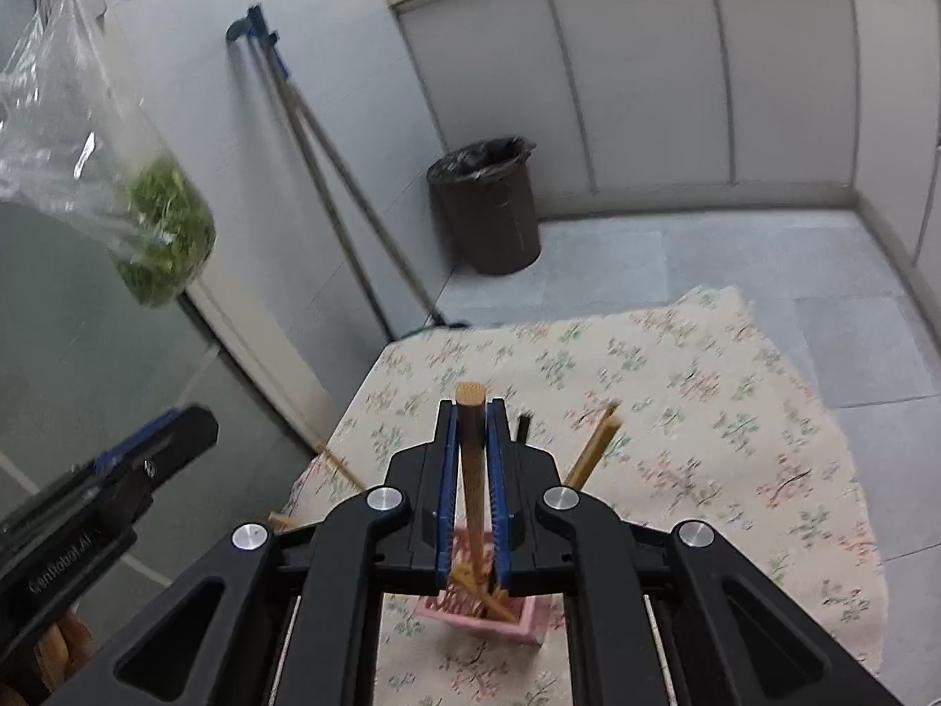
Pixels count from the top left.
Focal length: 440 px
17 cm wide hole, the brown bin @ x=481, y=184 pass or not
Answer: no
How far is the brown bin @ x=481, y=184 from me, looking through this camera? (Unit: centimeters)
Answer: approx. 98.3 cm
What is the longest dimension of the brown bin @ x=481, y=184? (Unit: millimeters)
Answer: approx. 364 mm
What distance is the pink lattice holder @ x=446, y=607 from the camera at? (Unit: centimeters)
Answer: approx. 25.9 cm
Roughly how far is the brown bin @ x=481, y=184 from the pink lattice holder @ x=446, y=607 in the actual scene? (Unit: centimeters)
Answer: approx. 88.2 cm
